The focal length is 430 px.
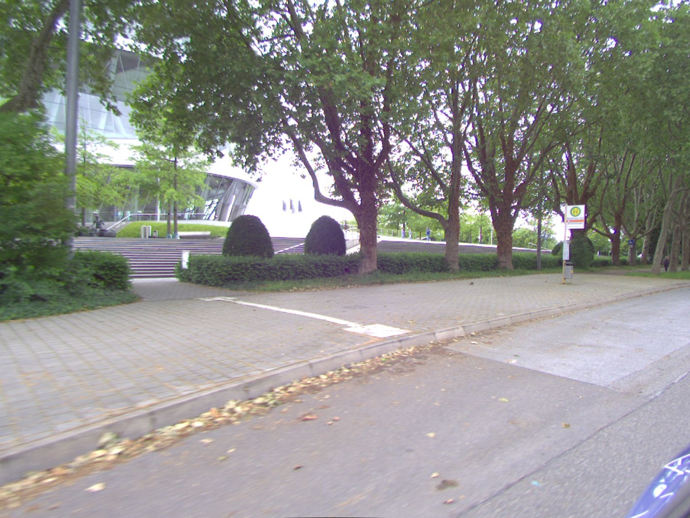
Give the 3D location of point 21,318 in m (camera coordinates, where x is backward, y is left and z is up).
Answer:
(-7.24, 5.57, -0.99)

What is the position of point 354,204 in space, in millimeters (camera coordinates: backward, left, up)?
(-18524, -415, 2257)

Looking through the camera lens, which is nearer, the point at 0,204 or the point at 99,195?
the point at 0,204

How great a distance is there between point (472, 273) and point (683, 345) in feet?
50.0

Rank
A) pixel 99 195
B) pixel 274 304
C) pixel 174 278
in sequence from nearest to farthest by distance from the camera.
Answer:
1. pixel 274 304
2. pixel 174 278
3. pixel 99 195

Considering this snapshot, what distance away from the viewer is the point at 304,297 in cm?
1151

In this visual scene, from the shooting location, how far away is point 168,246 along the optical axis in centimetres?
2632

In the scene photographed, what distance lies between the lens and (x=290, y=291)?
13330 mm

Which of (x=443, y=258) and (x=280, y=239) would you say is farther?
(x=280, y=239)

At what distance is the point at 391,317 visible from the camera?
334 inches

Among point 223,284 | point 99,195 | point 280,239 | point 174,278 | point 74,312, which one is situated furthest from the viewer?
point 99,195

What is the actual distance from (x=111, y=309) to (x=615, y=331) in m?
10.2

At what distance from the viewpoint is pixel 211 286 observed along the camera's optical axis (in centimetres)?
1434

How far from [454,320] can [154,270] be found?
675 inches

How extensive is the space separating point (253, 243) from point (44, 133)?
7.93 meters

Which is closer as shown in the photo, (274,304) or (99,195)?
(274,304)

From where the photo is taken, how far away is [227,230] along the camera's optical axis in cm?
1660

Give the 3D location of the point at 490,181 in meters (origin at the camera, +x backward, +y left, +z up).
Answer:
(-26.26, -8.88, 4.51)

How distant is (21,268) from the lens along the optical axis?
868 centimetres

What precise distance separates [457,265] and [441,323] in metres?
16.3

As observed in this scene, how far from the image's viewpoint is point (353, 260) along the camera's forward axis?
1907 cm

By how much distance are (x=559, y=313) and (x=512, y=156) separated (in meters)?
19.5

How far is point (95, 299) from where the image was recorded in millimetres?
9451
